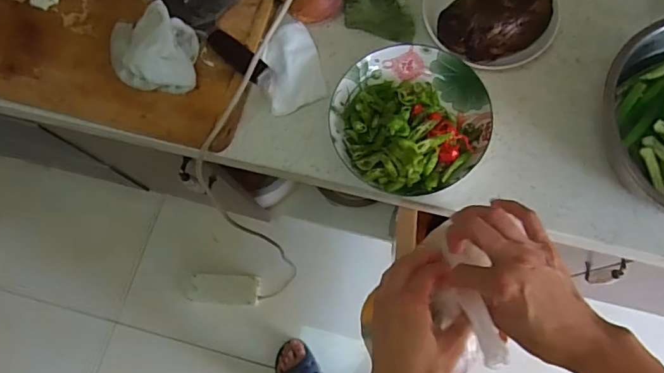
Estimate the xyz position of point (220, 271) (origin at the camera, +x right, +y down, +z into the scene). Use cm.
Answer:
(-29.0, 22.3, 133.8)

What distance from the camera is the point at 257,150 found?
654mm

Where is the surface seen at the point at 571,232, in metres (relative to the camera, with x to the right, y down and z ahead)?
(0.293, 0.056, 0.590)

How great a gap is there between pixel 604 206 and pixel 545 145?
0.10m

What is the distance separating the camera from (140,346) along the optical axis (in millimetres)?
1378

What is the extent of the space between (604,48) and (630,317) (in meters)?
0.97

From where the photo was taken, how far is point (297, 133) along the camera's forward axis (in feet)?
2.14

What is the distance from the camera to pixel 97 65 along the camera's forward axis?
2.168 feet

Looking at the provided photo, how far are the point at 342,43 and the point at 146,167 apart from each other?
0.82 m

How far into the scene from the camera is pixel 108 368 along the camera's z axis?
1.36 meters

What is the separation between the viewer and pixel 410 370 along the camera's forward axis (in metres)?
0.39

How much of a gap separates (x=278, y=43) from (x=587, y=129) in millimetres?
418

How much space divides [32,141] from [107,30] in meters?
1.27

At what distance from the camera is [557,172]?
60.7 centimetres

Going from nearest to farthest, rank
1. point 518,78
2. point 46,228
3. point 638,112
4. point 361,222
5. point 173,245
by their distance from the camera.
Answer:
1. point 638,112
2. point 518,78
3. point 361,222
4. point 173,245
5. point 46,228

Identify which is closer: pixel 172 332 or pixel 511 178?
pixel 511 178

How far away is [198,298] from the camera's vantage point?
1.32 meters

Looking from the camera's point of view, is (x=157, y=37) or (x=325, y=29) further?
(x=325, y=29)

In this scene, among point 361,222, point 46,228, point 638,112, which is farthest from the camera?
point 46,228

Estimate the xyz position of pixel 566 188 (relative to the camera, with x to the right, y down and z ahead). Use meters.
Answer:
(0.293, 0.002, 0.603)

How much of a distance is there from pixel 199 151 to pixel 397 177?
9.97 inches

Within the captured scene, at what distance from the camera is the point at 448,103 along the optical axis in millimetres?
630

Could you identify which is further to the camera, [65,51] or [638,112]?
[65,51]
